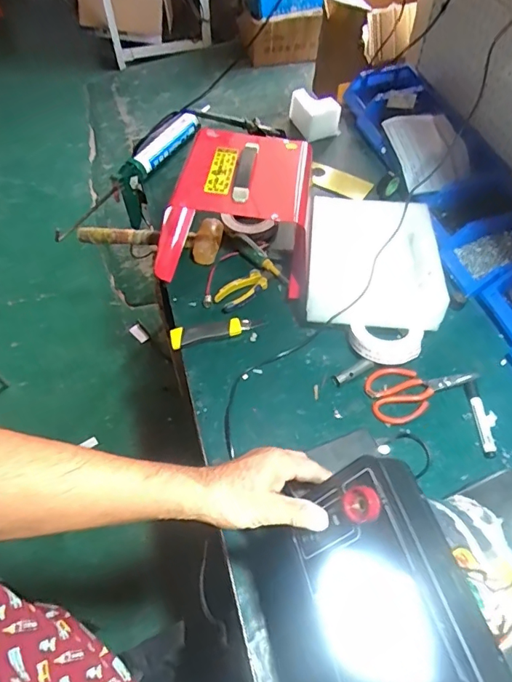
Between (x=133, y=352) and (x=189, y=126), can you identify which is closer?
(x=189, y=126)

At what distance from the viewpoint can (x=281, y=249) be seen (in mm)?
1008

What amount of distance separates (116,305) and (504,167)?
1.331 metres

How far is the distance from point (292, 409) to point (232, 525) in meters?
0.360

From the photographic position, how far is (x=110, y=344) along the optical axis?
1717mm

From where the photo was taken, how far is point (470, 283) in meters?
0.911

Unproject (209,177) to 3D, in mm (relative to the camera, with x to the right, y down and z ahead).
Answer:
(-81, -287, 858)

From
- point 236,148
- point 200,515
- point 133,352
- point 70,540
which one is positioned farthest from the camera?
point 133,352

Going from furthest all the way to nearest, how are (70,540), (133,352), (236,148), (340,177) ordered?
(133,352) → (70,540) → (340,177) → (236,148)

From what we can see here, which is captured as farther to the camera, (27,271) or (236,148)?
(27,271)

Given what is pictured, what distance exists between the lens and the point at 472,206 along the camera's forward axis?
3.275ft

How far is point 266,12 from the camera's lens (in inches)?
95.55

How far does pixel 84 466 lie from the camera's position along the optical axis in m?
0.396

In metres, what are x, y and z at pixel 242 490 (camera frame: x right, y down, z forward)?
(-0.013, 0.139, 0.456)

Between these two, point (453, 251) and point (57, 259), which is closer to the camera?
point (453, 251)

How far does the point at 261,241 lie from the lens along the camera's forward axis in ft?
3.332

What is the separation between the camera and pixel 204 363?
0.843 meters

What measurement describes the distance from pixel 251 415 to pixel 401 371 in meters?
0.264

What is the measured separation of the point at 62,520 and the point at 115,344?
138.0cm

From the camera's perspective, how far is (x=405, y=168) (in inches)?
41.84

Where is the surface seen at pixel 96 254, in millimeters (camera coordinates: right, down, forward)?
(-628, -339, 1926)

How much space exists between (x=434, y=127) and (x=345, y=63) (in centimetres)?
55.8

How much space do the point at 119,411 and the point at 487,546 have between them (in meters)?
1.253
